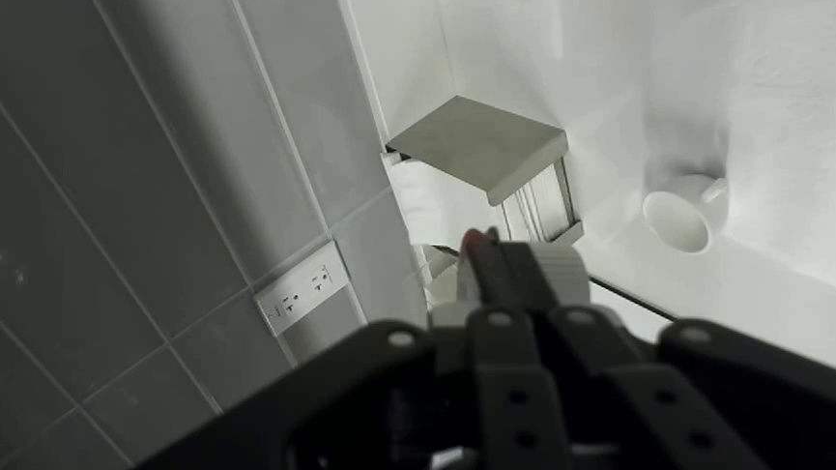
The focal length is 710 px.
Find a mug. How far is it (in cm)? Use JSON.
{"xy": [686, 204], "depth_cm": 56.7}
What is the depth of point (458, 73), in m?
0.795
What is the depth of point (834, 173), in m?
0.487
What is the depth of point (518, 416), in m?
0.094
